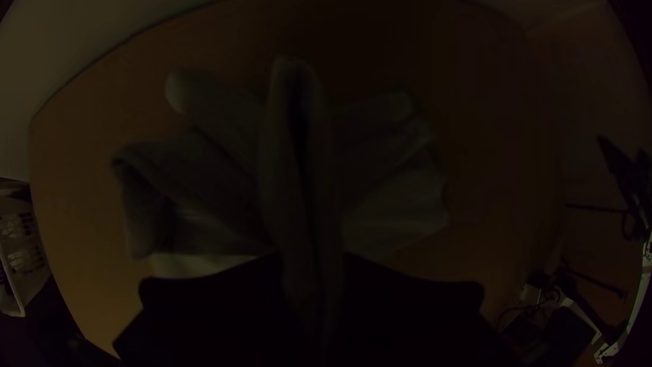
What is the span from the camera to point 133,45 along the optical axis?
0.21 metres

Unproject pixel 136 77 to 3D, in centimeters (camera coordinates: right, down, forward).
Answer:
(-22.7, -14.2, 21.7)

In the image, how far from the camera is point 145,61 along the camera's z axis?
0.713 feet

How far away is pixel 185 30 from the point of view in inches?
8.65

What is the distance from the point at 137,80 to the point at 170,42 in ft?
0.21

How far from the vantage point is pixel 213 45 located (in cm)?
22.3

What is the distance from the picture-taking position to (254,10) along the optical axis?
0.730ft

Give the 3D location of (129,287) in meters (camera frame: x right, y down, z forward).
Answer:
(-0.247, 0.137, 0.224)

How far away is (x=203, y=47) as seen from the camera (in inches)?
8.75

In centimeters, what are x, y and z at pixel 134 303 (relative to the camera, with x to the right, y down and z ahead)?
(-24.5, 16.3, 22.5)

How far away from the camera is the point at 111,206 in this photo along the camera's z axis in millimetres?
221

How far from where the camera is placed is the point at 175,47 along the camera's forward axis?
0.721 feet

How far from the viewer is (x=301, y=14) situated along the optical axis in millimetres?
222

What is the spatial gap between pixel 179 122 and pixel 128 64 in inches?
6.68
